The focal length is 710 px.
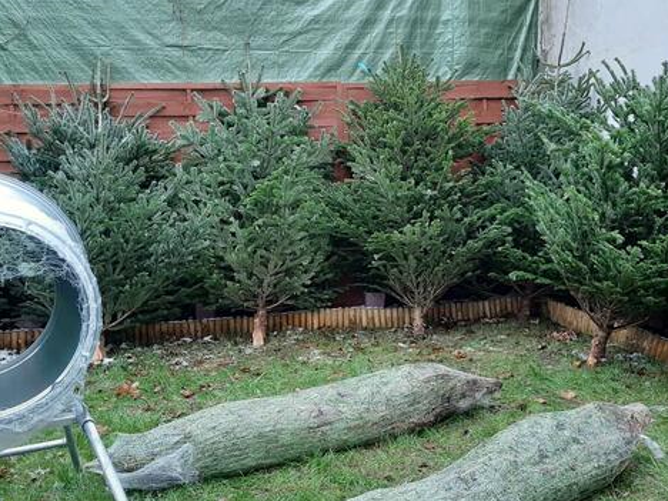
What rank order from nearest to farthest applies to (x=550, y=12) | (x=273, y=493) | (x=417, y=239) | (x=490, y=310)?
(x=273, y=493) < (x=417, y=239) < (x=490, y=310) < (x=550, y=12)

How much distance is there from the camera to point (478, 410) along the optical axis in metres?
4.30

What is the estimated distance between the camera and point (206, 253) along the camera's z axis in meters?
5.93

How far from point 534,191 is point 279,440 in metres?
2.67

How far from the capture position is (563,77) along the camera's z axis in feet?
22.7

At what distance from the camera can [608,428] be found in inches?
131

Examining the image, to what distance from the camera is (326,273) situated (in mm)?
6511

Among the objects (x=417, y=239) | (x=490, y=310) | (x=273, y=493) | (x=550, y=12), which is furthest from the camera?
(x=550, y=12)

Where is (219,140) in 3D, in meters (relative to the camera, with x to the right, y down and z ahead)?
(-1.00, -0.96, 6.23)

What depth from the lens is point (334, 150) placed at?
685 centimetres

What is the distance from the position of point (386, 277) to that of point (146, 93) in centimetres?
292

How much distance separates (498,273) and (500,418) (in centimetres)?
259

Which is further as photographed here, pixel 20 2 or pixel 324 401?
pixel 20 2

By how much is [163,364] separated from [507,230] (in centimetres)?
297

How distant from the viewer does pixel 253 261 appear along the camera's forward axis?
233 inches

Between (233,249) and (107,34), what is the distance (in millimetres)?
3106

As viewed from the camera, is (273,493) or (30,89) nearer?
(273,493)

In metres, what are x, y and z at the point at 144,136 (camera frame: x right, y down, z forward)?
(-1.67, -1.01, 6.32)

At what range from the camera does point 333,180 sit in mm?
7011

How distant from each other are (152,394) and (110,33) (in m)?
4.24

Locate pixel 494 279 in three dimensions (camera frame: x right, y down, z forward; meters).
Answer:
(1.51, 0.27, 6.64)

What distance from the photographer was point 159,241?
565cm

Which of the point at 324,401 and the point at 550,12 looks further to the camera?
the point at 550,12
